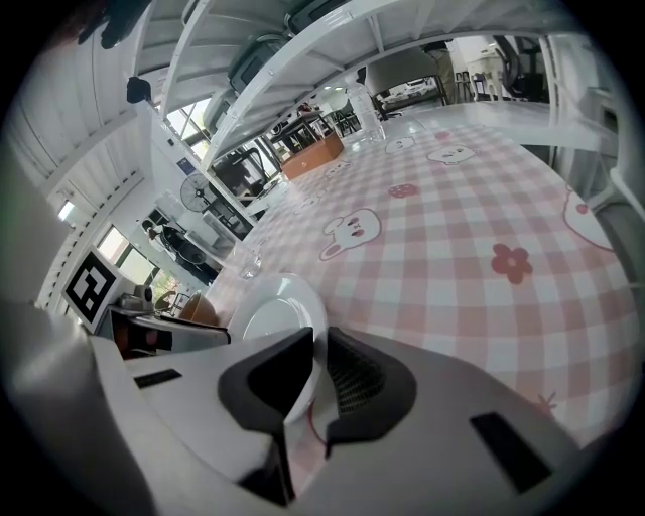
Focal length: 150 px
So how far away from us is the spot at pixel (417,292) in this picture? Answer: 0.101m
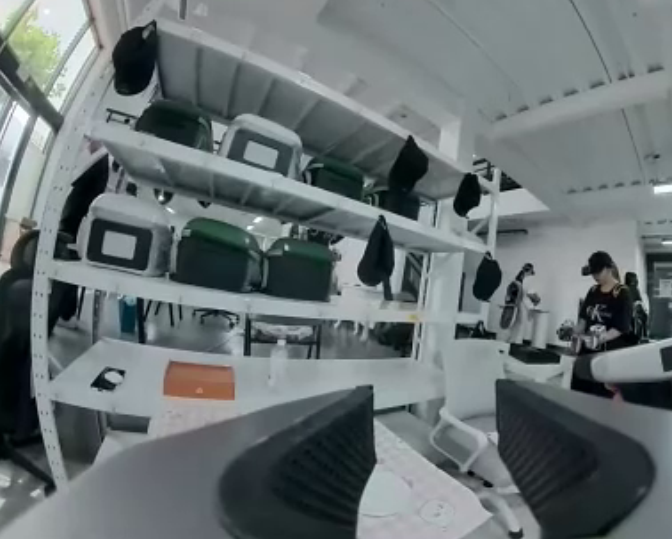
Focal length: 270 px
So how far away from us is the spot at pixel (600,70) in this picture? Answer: 0.995m
